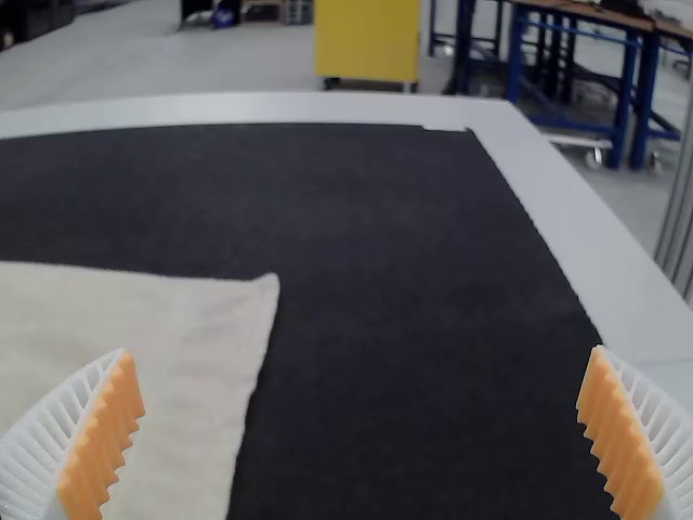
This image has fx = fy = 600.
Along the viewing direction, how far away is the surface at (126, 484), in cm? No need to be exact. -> 30 cm
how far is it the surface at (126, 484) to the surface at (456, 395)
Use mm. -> 220 mm
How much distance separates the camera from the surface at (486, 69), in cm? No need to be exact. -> 389 cm
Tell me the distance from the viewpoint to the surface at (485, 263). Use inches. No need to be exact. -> 21 in
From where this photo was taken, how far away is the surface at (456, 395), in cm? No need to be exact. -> 39 cm
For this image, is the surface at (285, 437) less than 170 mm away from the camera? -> No
